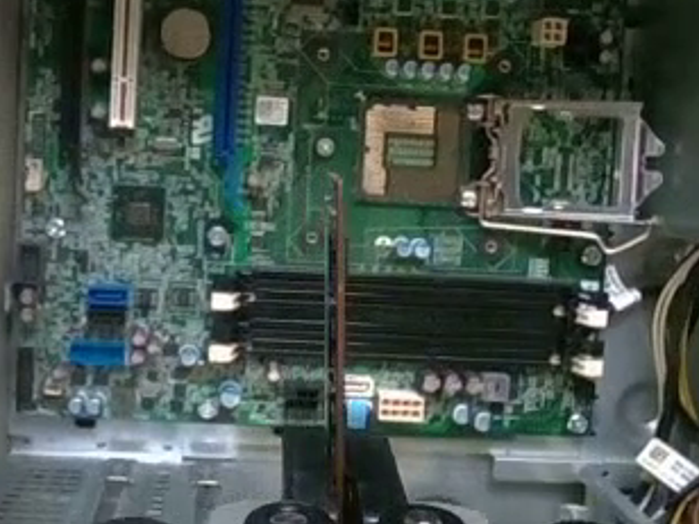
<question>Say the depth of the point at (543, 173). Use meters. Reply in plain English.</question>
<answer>The point at (543, 173) sits 0.379 m from the camera.</answer>
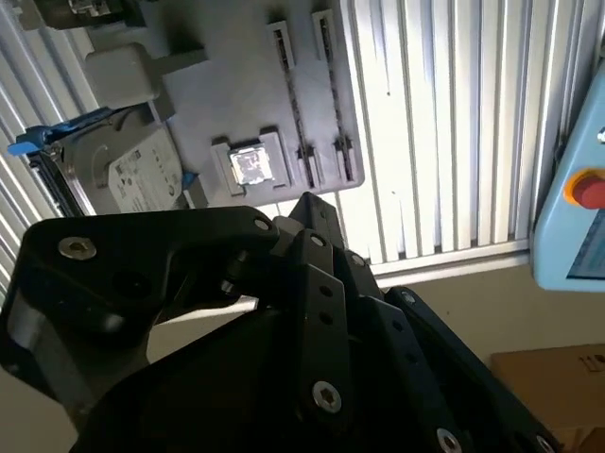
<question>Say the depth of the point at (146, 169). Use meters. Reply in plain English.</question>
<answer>The point at (146, 169) sits 0.292 m from the camera.</answer>
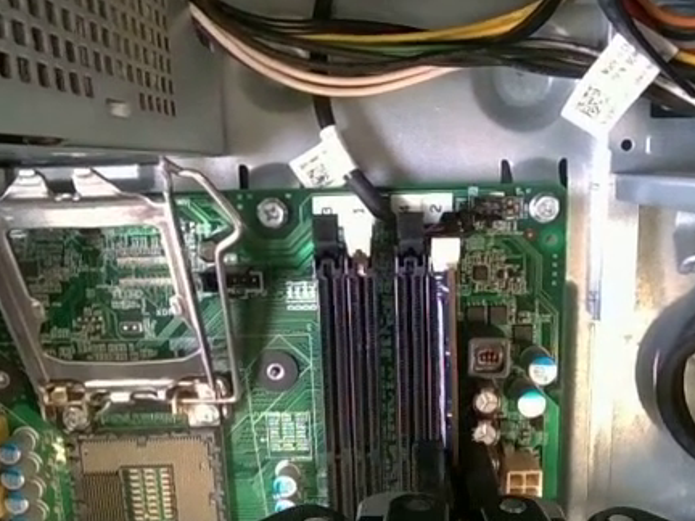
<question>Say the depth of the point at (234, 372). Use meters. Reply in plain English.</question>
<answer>The point at (234, 372) sits 0.168 m from the camera.</answer>
